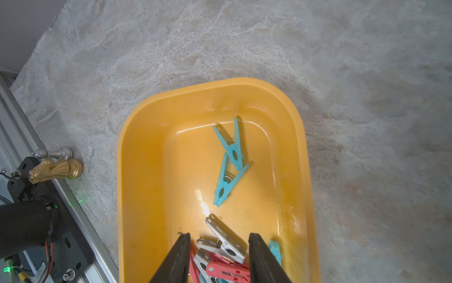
Input: Moving the grey peg @ (x=63, y=153) only sideways to close the gap with the red clothespin @ (x=229, y=272), does it go left or right? Format: JSON
Output: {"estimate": "right"}
Input: If this image were projected onto a thin translucent screen, which side of the grey peg @ (x=63, y=153) would the teal clothespin @ (x=233, y=149) seem to be on, left or right, to someone standing behind the screen? Format: JSON
Output: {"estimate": "left"}
Input: Does the grey peg @ (x=63, y=153) fall short of being as far from the camera as the red clothespin @ (x=229, y=272)? Format: JSON
Output: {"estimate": "no"}
